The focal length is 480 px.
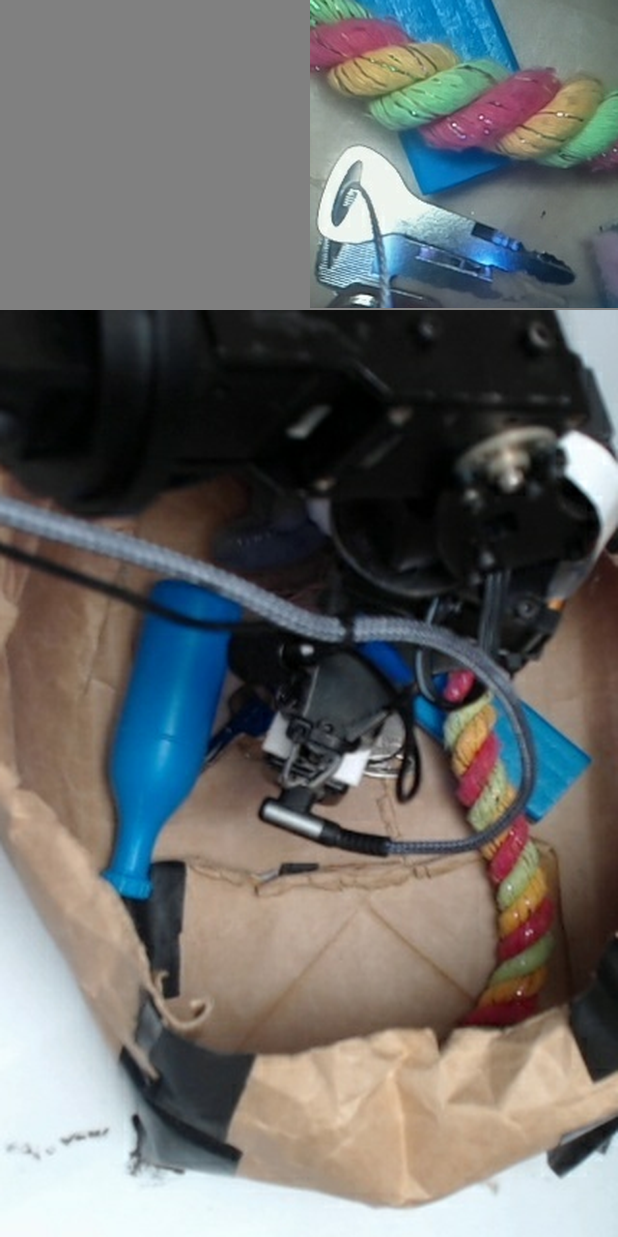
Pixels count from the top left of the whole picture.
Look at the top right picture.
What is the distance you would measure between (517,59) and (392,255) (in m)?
0.056

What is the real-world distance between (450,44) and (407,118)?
0.080ft

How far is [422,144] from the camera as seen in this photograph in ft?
0.333

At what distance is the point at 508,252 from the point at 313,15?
6.9 centimetres

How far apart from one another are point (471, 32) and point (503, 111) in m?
0.026

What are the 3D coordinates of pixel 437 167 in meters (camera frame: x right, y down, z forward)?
(-0.006, 0.003, 0.103)

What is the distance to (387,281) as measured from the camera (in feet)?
0.379

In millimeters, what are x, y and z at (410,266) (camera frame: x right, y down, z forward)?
(-13, 28, 116)

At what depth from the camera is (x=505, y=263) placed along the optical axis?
115mm

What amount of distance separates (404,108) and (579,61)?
50mm

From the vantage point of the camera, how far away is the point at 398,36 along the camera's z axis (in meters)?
0.086

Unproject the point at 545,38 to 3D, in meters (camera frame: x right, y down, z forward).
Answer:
(0.019, -0.027, 0.115)

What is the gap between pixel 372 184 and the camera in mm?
117

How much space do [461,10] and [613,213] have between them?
0.194 ft

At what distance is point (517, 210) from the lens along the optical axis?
117 mm

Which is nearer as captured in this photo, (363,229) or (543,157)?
(543,157)

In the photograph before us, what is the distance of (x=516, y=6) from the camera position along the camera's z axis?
0.115 m

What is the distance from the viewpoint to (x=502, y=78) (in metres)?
0.088

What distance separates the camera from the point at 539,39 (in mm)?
115
